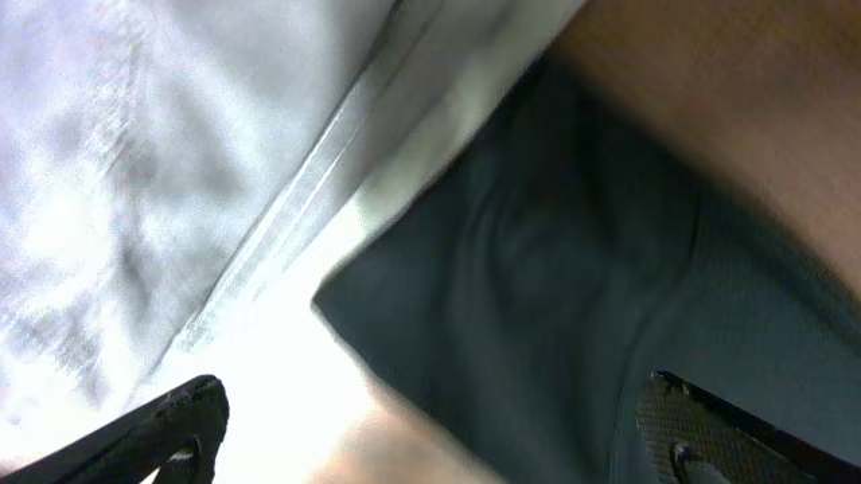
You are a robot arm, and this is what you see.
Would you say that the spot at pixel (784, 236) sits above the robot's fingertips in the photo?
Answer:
yes
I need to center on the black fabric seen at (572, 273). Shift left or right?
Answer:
right
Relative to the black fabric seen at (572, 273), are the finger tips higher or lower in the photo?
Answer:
lower
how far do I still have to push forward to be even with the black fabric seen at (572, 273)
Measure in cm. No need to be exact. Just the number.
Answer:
6
